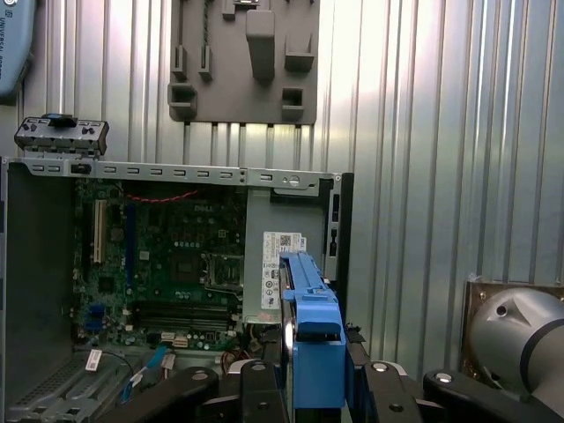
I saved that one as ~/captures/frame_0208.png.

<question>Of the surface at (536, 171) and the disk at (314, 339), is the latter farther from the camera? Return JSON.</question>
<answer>{"result": false}</answer>
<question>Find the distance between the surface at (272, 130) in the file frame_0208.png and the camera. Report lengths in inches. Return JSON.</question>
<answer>{"result_in": 19.7}</answer>
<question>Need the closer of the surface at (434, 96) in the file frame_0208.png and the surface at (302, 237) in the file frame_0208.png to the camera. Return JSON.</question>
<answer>{"result": "surface at (302, 237) in the file frame_0208.png"}</answer>
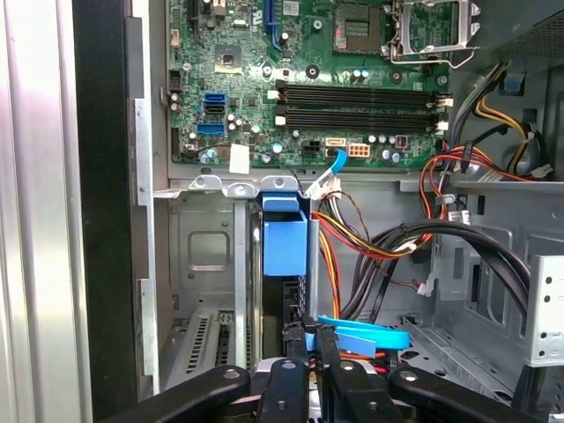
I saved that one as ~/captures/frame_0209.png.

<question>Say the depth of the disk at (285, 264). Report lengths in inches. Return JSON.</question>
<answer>{"result_in": 6.7}</answer>
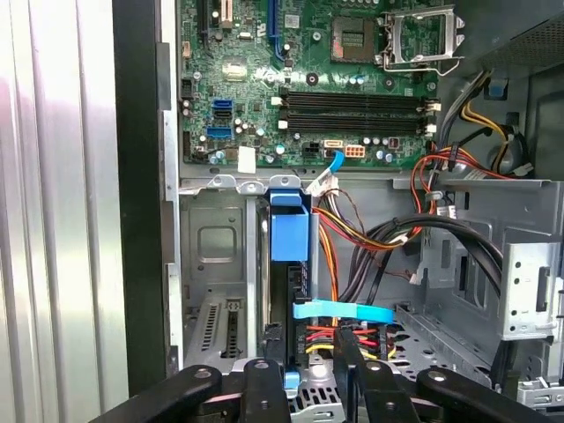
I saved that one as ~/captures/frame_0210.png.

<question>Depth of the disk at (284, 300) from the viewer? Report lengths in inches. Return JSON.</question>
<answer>{"result_in": 8.1}</answer>
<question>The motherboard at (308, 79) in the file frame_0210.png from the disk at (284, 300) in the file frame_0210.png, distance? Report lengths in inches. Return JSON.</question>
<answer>{"result_in": 8.6}</answer>
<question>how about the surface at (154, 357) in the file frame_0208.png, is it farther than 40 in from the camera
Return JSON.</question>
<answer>{"result": false}</answer>
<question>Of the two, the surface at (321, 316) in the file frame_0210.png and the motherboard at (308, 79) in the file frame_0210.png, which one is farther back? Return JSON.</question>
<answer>{"result": "motherboard at (308, 79) in the file frame_0210.png"}</answer>
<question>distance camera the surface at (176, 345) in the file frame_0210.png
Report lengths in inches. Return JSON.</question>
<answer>{"result_in": 7.3}</answer>
